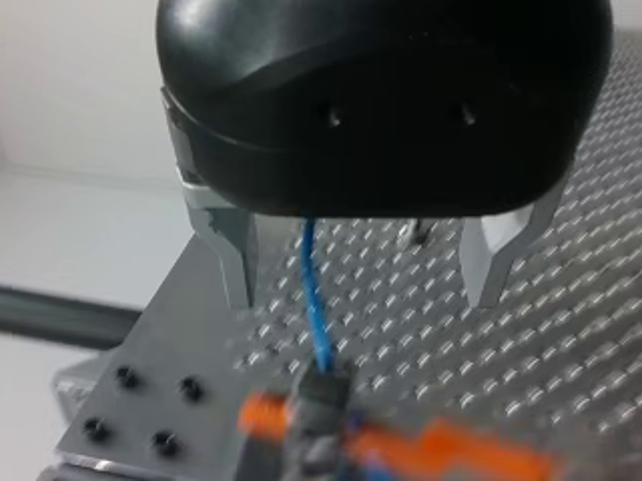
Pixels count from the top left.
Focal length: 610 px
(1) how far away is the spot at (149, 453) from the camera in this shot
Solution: 24.5 centimeters
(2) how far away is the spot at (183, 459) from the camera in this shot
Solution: 24.4 centimeters
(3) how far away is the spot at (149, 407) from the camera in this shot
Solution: 26.4 centimeters
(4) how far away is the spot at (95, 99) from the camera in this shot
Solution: 150.7 centimeters
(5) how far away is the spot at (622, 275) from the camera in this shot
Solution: 35.7 centimeters
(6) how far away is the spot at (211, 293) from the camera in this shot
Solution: 32.8 centimeters
